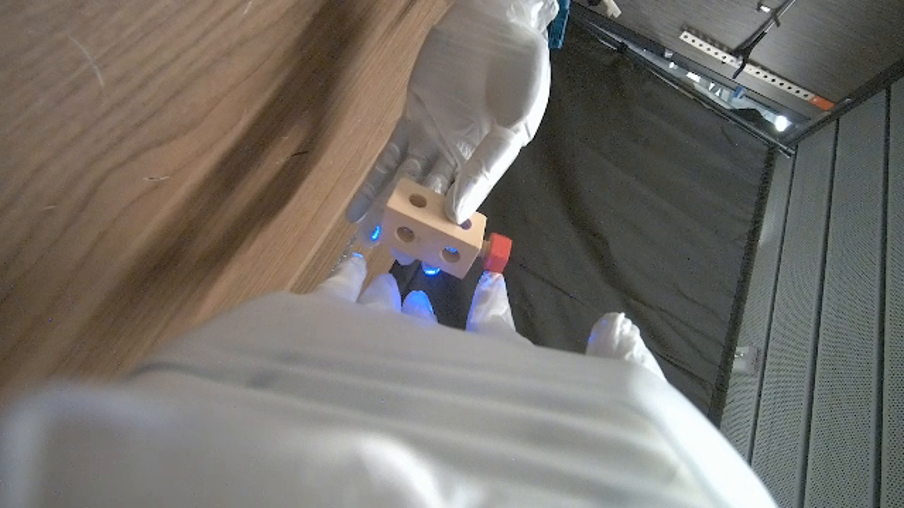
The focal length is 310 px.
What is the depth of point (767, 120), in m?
1.775
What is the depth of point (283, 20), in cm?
21.0
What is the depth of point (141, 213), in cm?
18.2
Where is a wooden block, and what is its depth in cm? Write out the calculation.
Position in the image: (410, 216)
Endpoints: (418, 258), (444, 205)
Span in the image = sqrt((444 - 418)**2 + (258 - 205)**2) = 59 px
Physical span ~ 3.9 cm
Depth = focal length * physical span / span in the image = 310 * 3.9 / 59 = 20.5 cm
